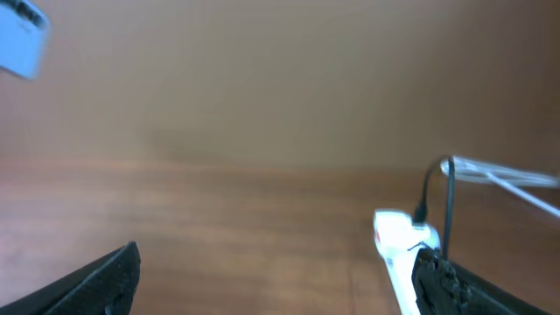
gripper-frame in-plane end effector move to the phone located at (31,43) - 27.0 centimeters left, 5.6 centimeters up.
the phone located at (31,43) ahead of fingertips along the tool axis - 25.8 centimeters.
